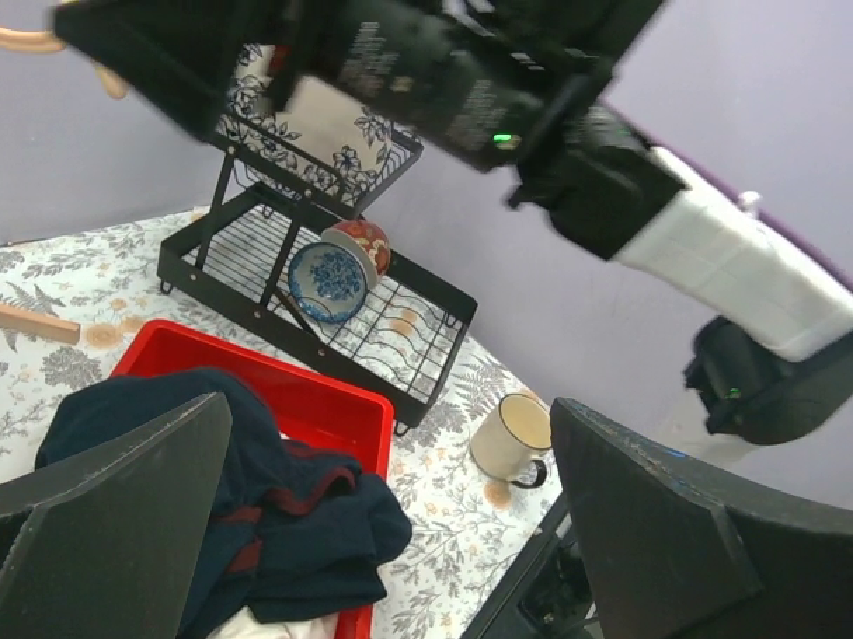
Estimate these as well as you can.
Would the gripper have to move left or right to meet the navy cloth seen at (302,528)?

Left.

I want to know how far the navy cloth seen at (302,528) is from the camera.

46.9 centimetres.

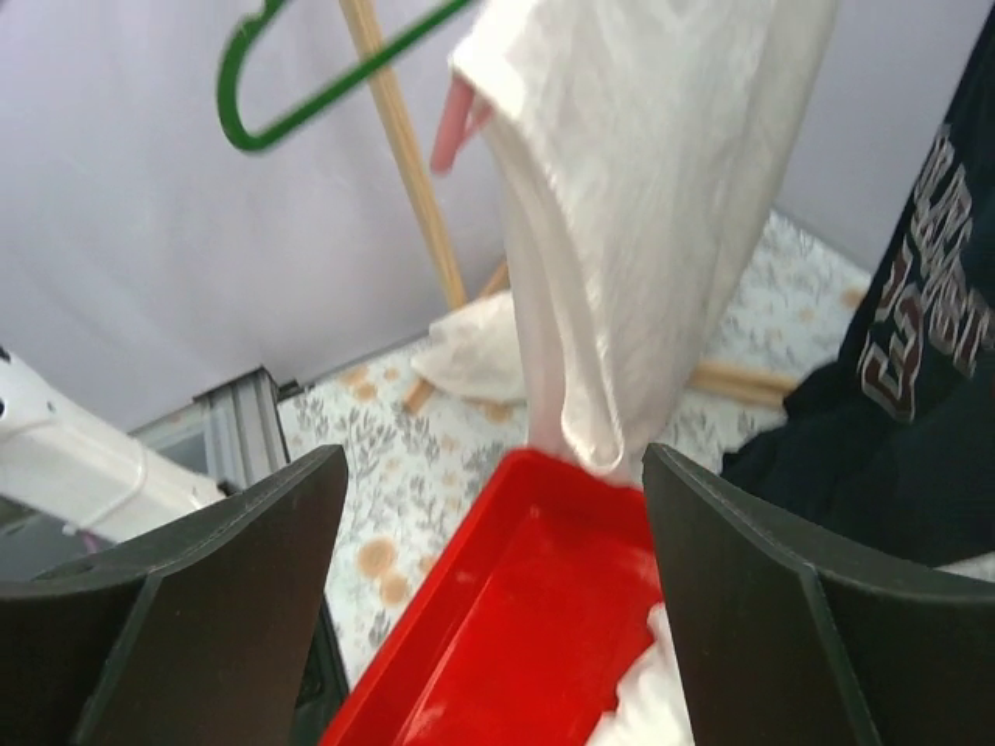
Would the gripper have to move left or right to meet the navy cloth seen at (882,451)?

Right.

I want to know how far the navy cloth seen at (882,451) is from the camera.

39.8 centimetres.

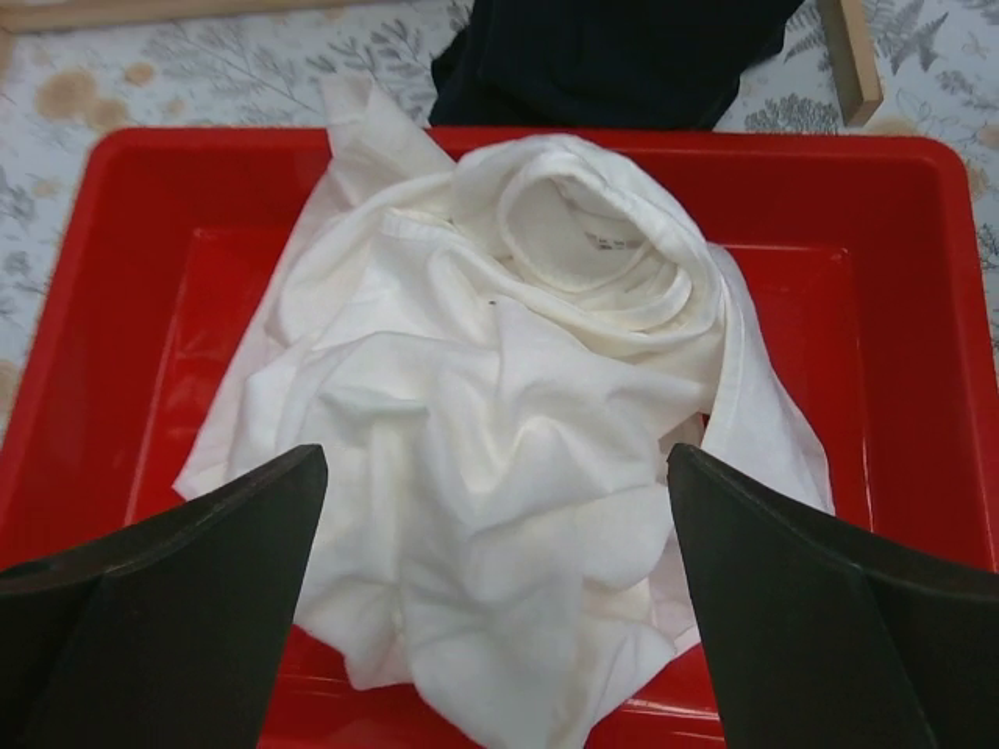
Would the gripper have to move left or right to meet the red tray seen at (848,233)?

Right.

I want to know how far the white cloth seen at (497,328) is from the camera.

23.7 centimetres.

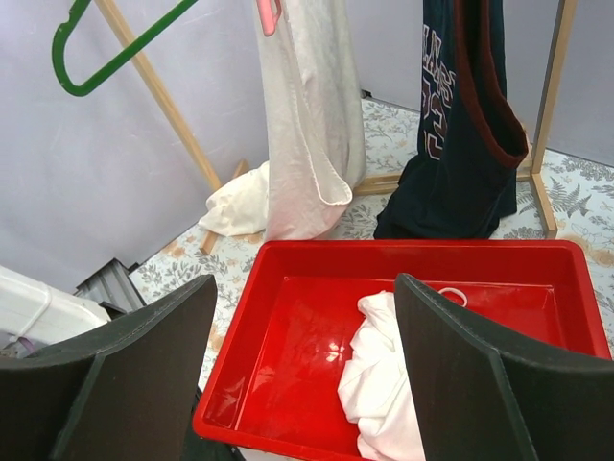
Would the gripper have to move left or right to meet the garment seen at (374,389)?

Right.

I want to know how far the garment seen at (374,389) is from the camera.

44.3 centimetres.

